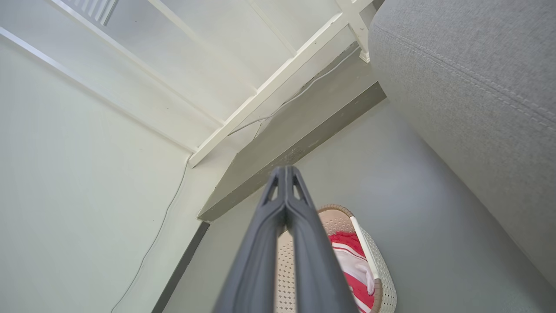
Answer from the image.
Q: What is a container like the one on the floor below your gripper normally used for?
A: Holding laundry or household items.
Q: How far back from the lens is the point seen at (347, 261)?
A: 413 millimeters
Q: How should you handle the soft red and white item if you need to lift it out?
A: Pinch a loose fold firmly and lift it slowly straight up so it doesn't snag on the rim.
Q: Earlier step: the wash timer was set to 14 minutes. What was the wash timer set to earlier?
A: The wash timer was set to 14 minutes.
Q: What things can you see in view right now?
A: I can see my gripper, a basket with red and white fabric in it, a large grey upholstered piece, a grey floor, pale walls and some thin cables.
